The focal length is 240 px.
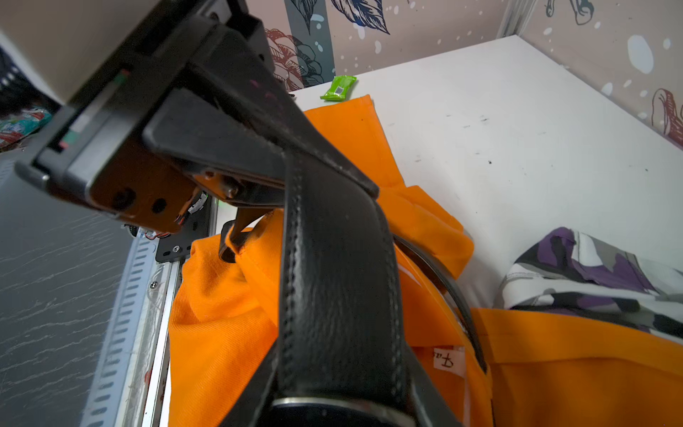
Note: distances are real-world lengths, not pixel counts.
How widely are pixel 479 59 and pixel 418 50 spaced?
15.3 cm

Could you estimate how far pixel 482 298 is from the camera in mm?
279

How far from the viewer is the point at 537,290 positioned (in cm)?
22.3

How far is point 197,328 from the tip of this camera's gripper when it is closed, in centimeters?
19.9

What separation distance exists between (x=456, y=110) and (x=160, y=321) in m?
0.57

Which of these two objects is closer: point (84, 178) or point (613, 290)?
point (84, 178)

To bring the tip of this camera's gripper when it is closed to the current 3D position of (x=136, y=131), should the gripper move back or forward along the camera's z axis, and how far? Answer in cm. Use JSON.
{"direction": "back", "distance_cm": 1.9}

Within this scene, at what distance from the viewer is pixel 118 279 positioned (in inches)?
13.80

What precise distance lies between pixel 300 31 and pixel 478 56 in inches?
15.86

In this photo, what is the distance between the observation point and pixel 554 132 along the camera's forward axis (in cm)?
40.0

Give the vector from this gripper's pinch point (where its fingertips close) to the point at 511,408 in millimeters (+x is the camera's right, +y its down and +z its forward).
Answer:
(135, 96, 95)

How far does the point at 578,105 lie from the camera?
42.6cm

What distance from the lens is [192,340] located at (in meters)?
0.23

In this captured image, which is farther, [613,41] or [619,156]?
[613,41]

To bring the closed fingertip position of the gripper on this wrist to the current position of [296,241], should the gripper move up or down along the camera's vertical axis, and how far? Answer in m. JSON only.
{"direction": "up", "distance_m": 0.043}

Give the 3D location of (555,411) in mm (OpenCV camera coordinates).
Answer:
(160, 139, 177)

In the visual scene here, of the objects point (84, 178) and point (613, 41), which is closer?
point (84, 178)

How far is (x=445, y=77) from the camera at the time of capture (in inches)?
20.31

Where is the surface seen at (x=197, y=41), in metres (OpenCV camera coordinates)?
(-0.050, -0.056, 0.084)

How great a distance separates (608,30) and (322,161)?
676mm

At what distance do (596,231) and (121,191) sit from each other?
1.511ft

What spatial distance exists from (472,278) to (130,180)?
0.33m

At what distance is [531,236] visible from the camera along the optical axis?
312mm

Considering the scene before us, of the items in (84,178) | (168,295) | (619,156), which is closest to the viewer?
(84,178)

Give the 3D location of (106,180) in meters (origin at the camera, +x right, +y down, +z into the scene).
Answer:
(-0.071, -0.009, 0.073)

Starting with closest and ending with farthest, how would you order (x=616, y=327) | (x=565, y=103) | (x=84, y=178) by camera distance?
1. (x=84, y=178)
2. (x=616, y=327)
3. (x=565, y=103)

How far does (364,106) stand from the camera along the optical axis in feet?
1.59
